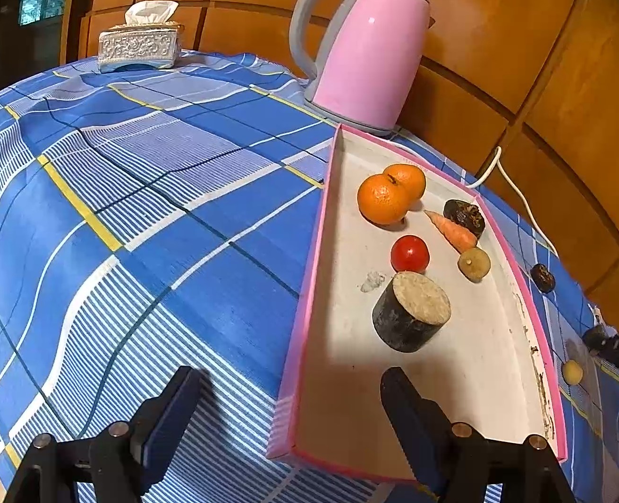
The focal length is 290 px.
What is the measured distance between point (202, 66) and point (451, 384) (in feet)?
2.10

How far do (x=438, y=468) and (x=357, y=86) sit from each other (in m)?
0.40

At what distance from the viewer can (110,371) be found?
10.1 cm

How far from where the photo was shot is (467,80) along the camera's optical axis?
1.357ft

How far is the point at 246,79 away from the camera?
0.45 m

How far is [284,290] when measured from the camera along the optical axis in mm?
148

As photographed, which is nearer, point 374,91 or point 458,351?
point 458,351

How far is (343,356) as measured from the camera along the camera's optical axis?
0.13 m

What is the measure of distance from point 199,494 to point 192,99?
404 millimetres

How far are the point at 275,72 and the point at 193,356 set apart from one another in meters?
0.59

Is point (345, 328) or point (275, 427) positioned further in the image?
point (345, 328)

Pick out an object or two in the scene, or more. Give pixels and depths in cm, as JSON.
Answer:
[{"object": "dark wrinkled fruit", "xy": [463, 217], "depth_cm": 26.3}, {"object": "cherry tomato", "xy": [409, 254], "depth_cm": 17.5}, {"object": "small pale round fruit", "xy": [473, 264], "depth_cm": 21.1}, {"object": "pink kettle", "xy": [366, 51], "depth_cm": 30.9}]

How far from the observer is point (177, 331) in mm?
115

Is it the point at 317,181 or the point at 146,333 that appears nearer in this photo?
the point at 146,333

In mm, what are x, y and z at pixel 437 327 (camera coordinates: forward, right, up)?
(129, 63, -35)

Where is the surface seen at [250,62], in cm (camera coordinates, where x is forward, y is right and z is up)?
(56.5, -12.5, 44.8)

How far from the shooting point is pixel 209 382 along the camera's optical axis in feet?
0.35

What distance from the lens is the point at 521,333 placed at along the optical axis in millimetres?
183
